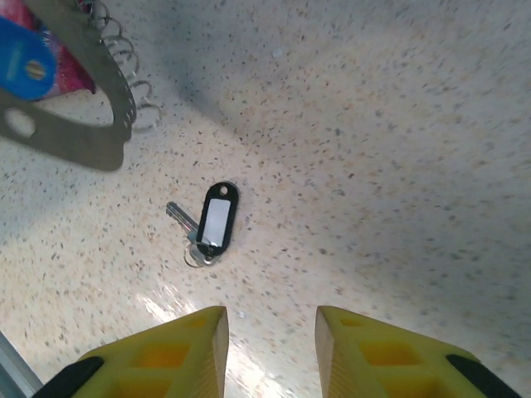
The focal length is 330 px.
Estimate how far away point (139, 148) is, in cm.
23.6
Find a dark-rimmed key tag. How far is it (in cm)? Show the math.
Position in the image: (214, 232)
Opposite edges: (209, 256), (225, 182)
Apparent span = √((225 − 209)² + (256 − 182)²) = 76 px
Physical span ≈ 4.9 cm
Depth = focal length × physical span / apparent span = 330 × 4.9 / 76 = 21.3 cm
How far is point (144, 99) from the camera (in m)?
0.24
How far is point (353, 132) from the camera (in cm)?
20.0
